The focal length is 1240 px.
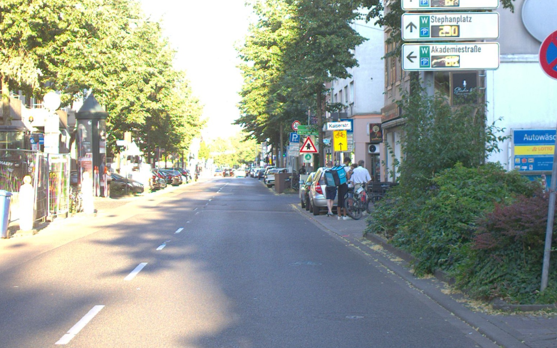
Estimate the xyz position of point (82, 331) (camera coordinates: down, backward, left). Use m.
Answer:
(1.42, -11.12, 1.77)

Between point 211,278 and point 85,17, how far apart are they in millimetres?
25267

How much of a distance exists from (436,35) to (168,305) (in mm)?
11311

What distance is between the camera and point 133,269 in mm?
17891

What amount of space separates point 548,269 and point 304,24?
36474mm

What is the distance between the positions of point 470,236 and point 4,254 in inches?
351

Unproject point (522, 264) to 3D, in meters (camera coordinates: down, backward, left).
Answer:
(0.98, -13.54, -2.66)

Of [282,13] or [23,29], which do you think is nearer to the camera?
[23,29]

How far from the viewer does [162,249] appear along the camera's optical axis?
22.3 m

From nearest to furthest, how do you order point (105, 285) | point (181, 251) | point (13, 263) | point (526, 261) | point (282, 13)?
point (526, 261) → point (105, 285) → point (13, 263) → point (181, 251) → point (282, 13)

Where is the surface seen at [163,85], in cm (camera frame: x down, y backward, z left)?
(-463, -6519, 605)

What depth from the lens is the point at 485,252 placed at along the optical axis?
47.3 feet

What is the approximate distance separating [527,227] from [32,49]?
29213 mm

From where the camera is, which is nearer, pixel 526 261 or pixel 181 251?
pixel 526 261

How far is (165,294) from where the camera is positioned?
14714 millimetres

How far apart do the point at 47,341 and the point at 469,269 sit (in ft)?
21.1

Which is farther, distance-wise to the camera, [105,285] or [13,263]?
[13,263]

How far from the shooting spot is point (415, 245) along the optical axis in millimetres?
20467

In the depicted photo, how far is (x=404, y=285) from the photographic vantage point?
1602 cm

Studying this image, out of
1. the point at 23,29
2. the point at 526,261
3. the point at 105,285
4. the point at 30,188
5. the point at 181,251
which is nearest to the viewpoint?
the point at 526,261

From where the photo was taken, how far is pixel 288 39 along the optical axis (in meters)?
49.3

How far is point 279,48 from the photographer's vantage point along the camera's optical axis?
50255mm

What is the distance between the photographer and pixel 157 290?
1504 centimetres
